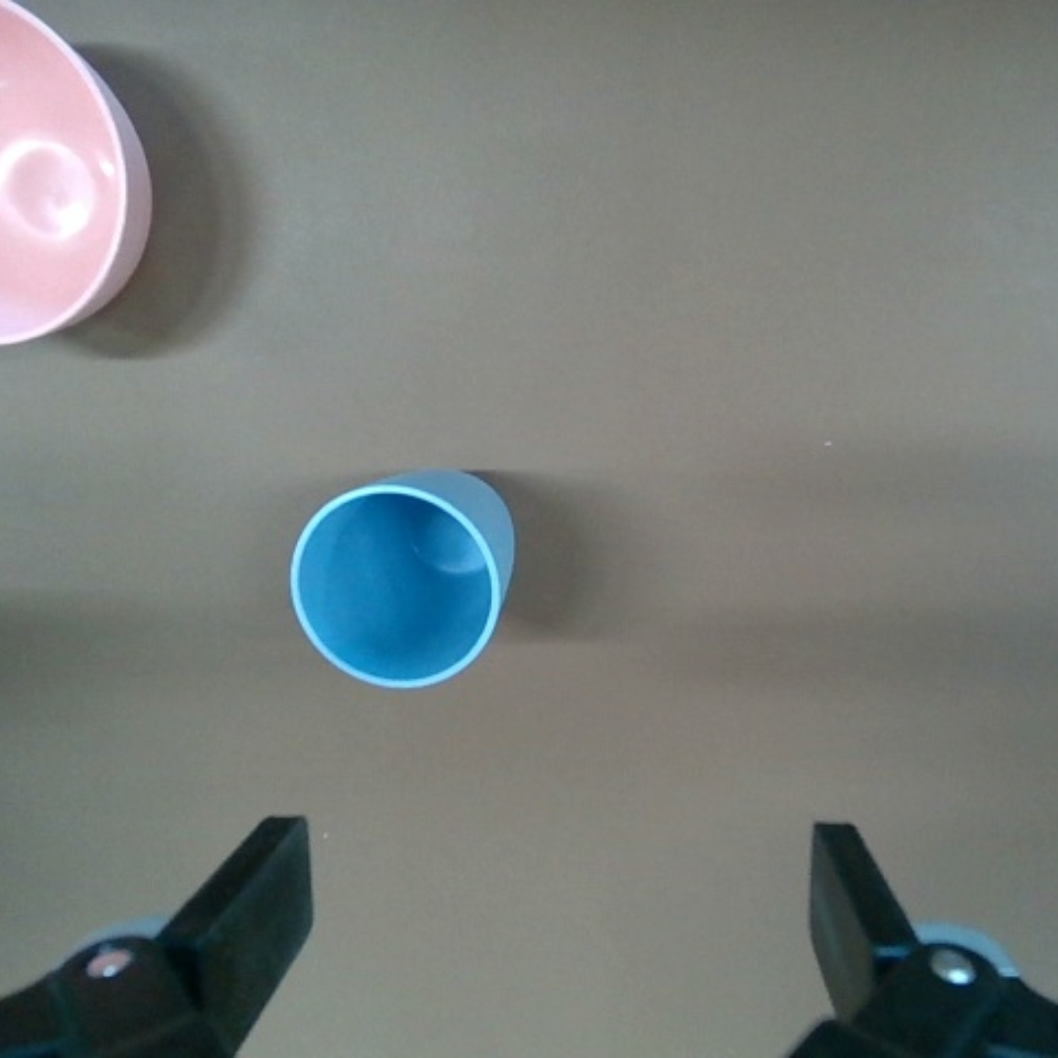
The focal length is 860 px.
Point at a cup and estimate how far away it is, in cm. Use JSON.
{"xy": [402, 567], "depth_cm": 40.2}
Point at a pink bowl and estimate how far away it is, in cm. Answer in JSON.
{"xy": [29, 155], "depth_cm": 37.5}
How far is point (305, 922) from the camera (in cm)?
15.1
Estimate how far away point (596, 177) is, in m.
0.38
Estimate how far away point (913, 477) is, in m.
0.41
